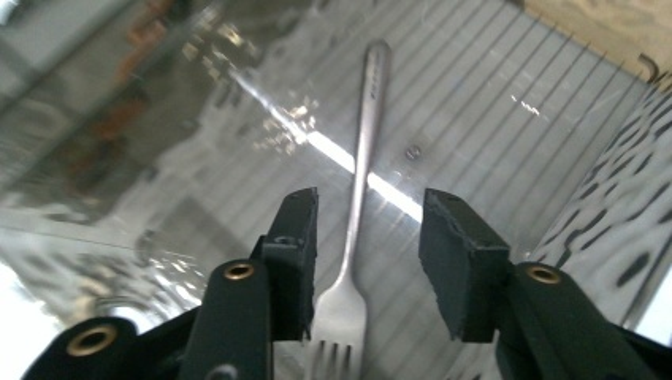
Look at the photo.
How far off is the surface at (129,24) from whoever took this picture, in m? about 0.119 metres
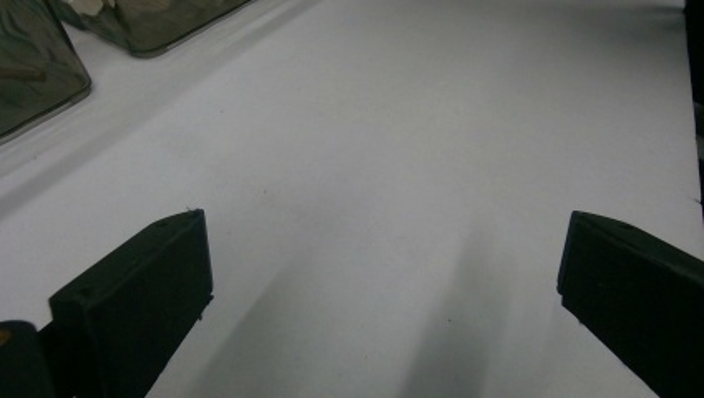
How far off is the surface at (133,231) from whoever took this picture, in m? about 0.124 metres
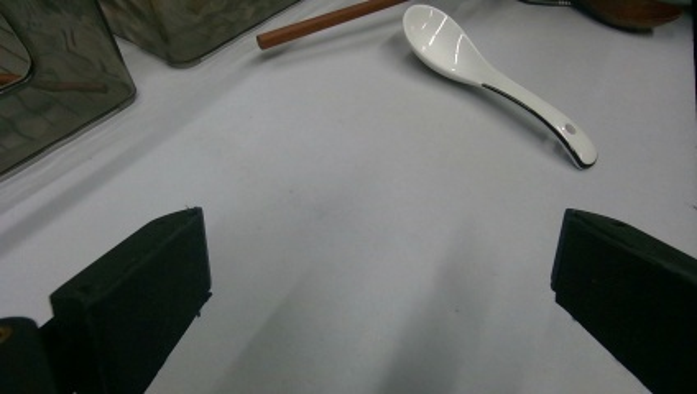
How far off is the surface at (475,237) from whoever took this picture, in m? about 0.150 metres
